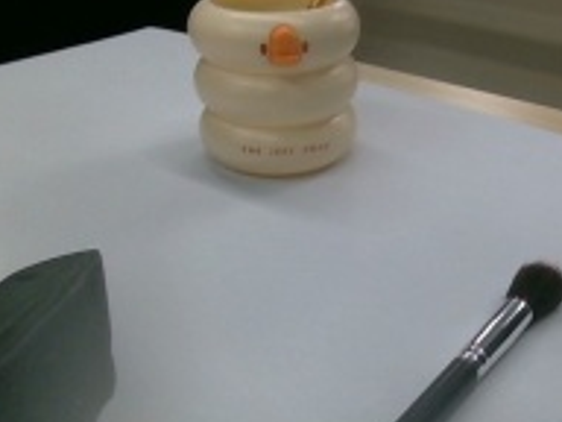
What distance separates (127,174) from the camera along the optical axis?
412 mm

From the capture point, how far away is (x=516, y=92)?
1557mm

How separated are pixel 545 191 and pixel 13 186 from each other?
1.051ft

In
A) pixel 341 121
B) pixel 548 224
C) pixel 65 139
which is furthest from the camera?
pixel 65 139

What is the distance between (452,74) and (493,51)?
0.440 feet

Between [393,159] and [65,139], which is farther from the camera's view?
[65,139]

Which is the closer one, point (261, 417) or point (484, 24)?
point (261, 417)

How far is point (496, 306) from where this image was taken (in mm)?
275

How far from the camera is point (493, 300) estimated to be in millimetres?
280

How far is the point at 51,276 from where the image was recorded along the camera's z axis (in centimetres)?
8.1

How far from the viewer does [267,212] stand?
1.181ft

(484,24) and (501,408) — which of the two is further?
(484,24)

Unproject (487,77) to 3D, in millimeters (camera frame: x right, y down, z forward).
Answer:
(533, -343, 1596)

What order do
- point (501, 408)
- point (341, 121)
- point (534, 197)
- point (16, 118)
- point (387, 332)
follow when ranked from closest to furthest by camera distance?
1. point (501, 408)
2. point (387, 332)
3. point (534, 197)
4. point (341, 121)
5. point (16, 118)

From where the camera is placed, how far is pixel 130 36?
70.9cm

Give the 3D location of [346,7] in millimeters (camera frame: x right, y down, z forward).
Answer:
(40, -120, 377)

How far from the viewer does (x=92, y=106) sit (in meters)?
0.520

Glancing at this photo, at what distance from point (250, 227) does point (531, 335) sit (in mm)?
158

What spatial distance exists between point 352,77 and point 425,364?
0.664 ft

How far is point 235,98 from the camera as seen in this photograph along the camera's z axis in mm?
373

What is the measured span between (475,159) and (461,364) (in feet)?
0.682

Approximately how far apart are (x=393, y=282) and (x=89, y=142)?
0.258 m

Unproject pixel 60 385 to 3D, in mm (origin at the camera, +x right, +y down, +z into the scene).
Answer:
(-25, 20, 76)
